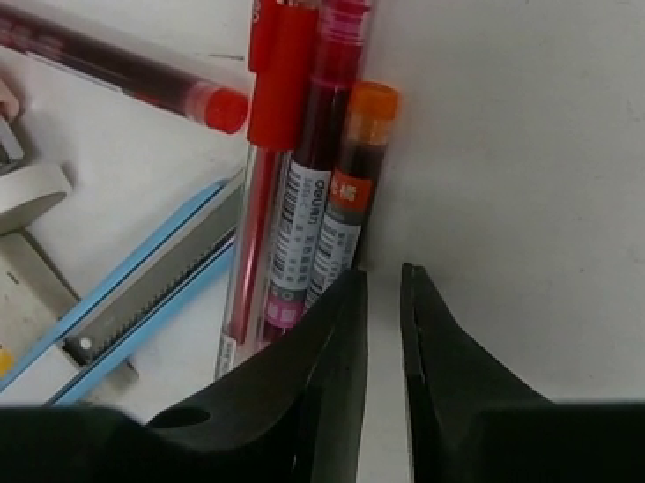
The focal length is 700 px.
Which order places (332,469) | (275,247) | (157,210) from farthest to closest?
(157,210)
(275,247)
(332,469)

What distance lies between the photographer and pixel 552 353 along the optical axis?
0.142 meters

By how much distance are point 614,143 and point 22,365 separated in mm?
157

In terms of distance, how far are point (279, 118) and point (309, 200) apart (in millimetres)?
18

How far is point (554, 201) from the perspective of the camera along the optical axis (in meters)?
0.131

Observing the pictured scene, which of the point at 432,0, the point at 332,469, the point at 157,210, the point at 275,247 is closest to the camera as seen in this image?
the point at 332,469

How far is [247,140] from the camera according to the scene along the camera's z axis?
14.9 centimetres

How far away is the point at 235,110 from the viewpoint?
0.507 feet

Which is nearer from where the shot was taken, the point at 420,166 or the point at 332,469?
the point at 332,469

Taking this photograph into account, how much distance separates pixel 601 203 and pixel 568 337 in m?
0.030

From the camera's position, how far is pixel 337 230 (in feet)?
0.483

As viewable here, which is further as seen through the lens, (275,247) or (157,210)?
(157,210)

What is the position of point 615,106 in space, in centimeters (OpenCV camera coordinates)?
(5.3, -2.4, 11.9)

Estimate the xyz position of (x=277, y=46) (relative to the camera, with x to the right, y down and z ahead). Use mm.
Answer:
(-9, -38, 137)

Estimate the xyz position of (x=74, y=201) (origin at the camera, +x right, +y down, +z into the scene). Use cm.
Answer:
(-6.6, -1.1, 19.5)

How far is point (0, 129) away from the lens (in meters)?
0.185

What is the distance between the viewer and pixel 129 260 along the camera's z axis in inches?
7.07

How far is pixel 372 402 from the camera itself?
0.169 meters

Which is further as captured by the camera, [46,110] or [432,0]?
[46,110]

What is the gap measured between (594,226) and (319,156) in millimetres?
56

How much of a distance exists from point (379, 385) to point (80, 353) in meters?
0.077

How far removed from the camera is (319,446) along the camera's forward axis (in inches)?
3.64

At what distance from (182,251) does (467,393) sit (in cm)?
10.4
